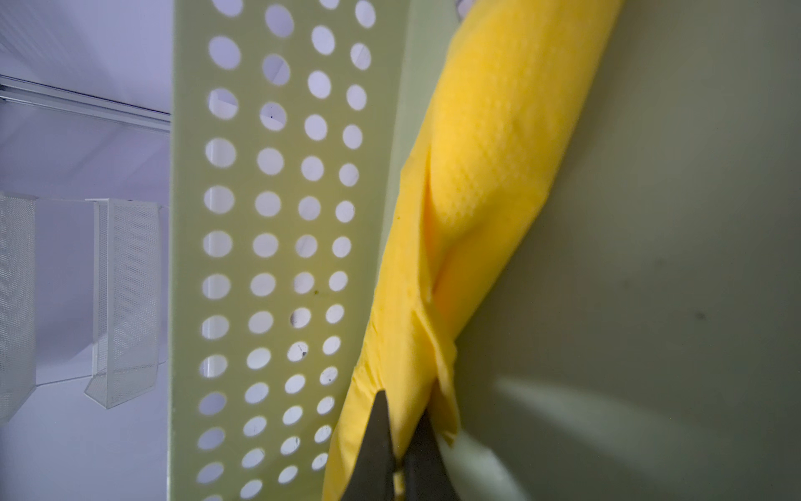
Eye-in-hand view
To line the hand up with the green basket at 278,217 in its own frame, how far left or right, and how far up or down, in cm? Left 4.3cm and up 4.7cm
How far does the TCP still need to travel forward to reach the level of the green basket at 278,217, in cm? About 3.8cm
